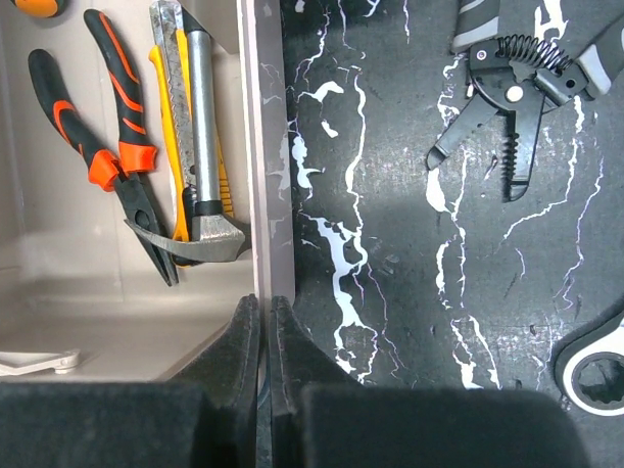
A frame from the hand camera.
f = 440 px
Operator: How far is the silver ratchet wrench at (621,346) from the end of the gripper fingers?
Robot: 17.5 centimeters
